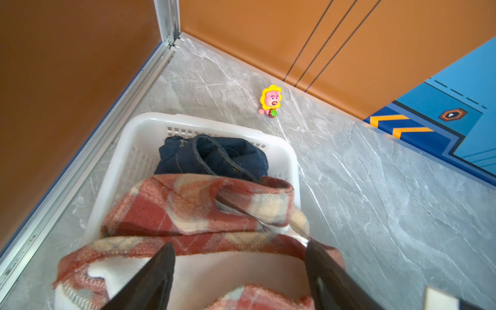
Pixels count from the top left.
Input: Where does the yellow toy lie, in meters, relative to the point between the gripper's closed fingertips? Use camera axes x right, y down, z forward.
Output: [0.068, -0.164, 0.298]
